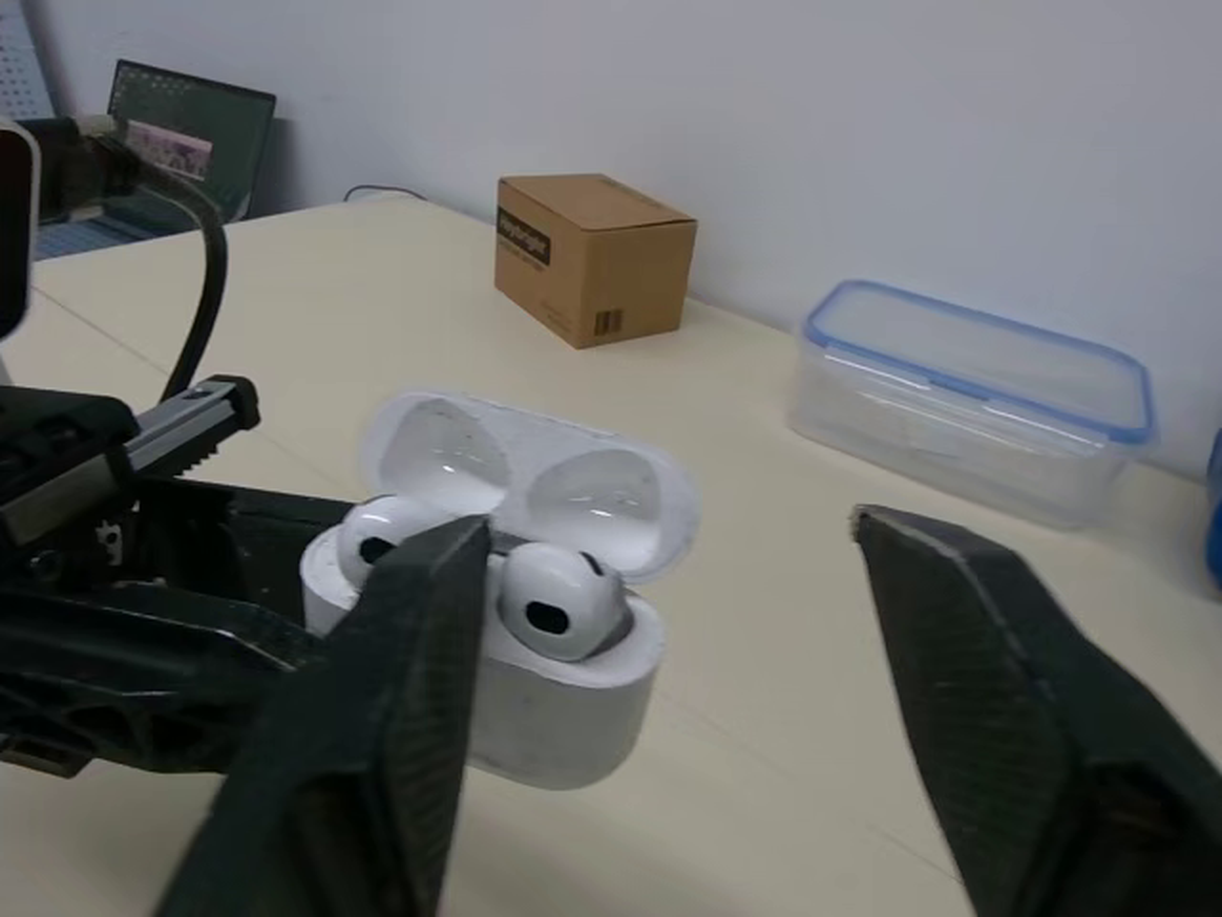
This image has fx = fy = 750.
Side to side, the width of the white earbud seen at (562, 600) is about 0.6 in.
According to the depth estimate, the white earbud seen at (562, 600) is 3.7 in from the camera.
